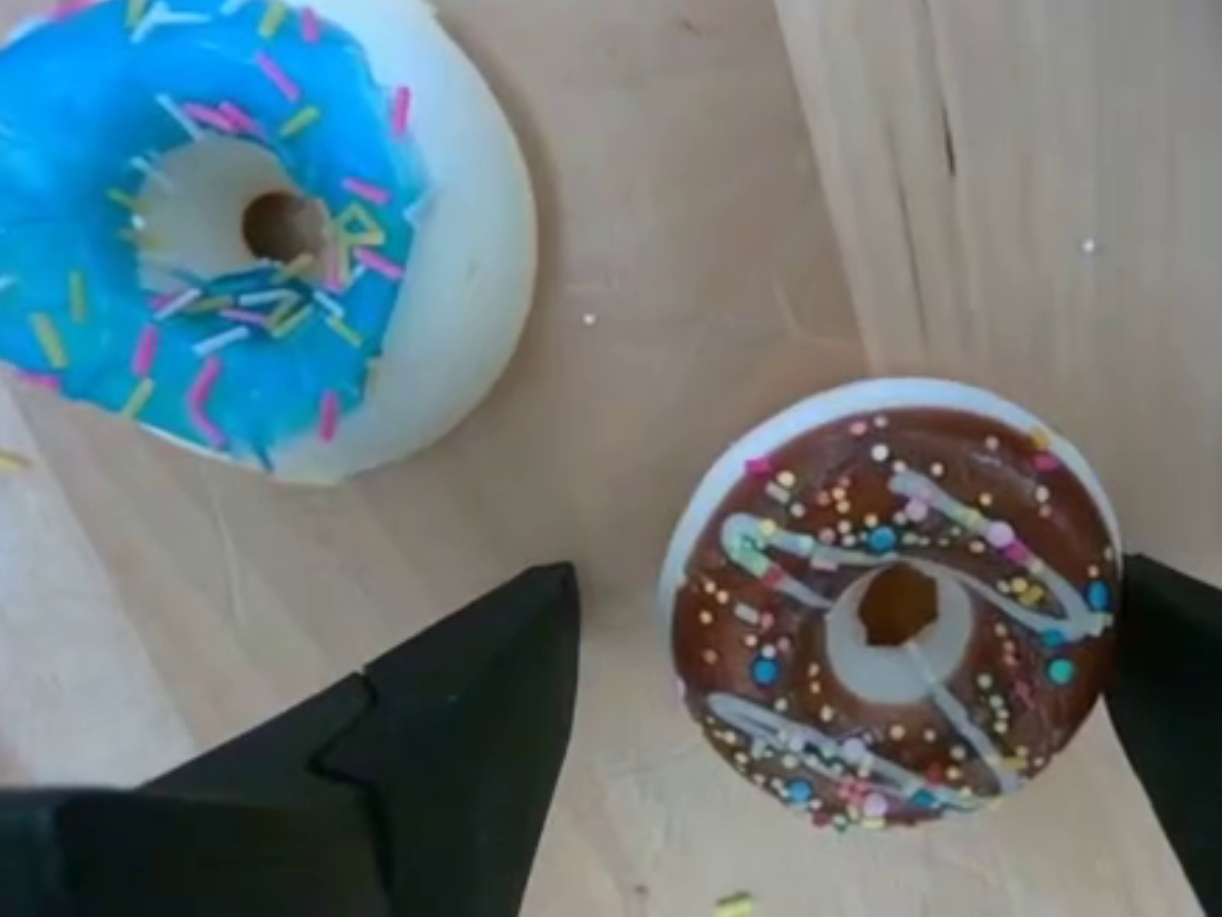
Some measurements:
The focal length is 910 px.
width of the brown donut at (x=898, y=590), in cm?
4.3 cm

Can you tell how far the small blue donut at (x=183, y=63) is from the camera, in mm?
75 mm

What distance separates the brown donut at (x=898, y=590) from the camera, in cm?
9.3 cm

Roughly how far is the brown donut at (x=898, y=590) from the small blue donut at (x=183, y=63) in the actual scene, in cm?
8.1 cm

